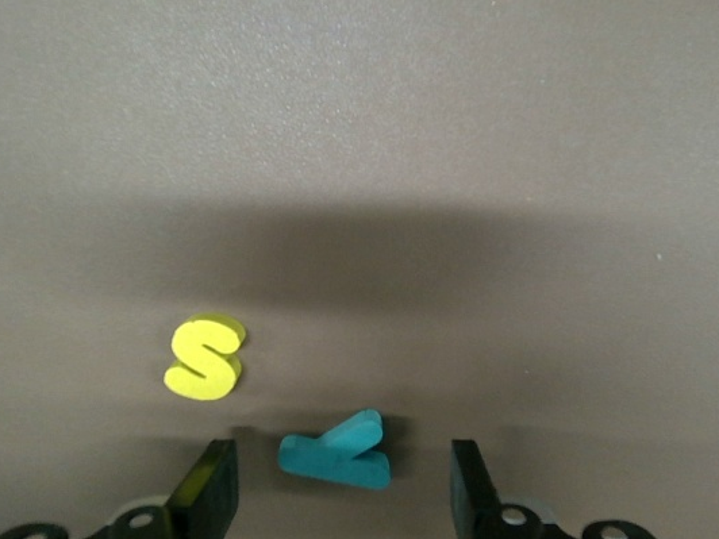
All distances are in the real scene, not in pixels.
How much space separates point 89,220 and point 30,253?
1.9 centimetres

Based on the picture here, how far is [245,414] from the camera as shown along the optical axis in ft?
0.528

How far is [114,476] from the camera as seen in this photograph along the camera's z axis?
0.163 m

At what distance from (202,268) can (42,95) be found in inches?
2.42

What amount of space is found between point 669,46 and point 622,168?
0.036 m

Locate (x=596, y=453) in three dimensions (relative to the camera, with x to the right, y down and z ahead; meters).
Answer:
(0.078, 0.060, 0.169)

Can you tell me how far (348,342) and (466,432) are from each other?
0.160ft

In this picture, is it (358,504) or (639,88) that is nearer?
(639,88)

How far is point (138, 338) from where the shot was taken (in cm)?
15.5

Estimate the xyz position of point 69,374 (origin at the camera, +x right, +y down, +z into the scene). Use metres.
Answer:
(-0.085, 0.031, 0.156)

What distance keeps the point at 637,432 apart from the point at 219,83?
16.8 centimetres

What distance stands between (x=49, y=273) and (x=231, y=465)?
0.248ft

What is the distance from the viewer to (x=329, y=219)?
0.150 metres

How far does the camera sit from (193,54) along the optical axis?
0.140m

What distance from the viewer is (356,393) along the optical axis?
16.1cm

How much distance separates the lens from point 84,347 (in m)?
0.155

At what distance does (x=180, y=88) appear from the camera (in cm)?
14.2

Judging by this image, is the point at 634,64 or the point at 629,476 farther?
the point at 629,476

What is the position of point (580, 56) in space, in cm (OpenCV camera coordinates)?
(6.2, -6.0, 14.4)

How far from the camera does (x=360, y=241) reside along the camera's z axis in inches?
5.99
